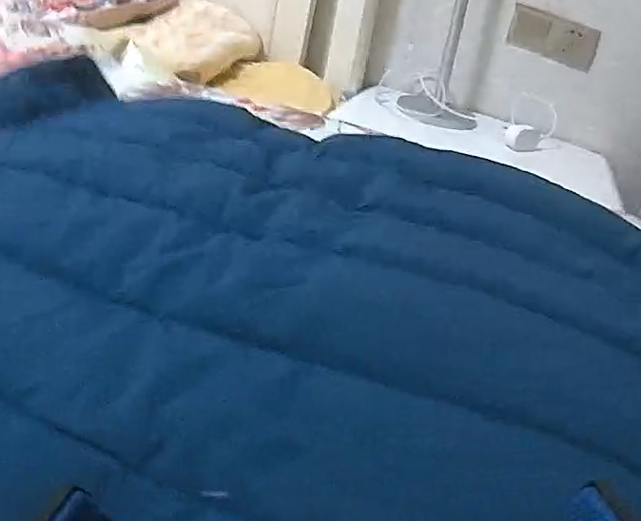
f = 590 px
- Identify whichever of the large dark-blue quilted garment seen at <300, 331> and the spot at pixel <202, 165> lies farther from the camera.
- The spot at pixel <202, 165> is further away.
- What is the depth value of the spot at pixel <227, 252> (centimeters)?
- Depth: 18.4 centimeters.
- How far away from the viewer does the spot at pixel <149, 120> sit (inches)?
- It's about 11.2 inches away.
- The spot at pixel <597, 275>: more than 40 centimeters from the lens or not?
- nope
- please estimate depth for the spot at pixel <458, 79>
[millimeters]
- It's about 1119 millimeters away.
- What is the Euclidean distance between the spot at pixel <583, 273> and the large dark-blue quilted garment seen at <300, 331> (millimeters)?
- Approximately 127 millimeters.
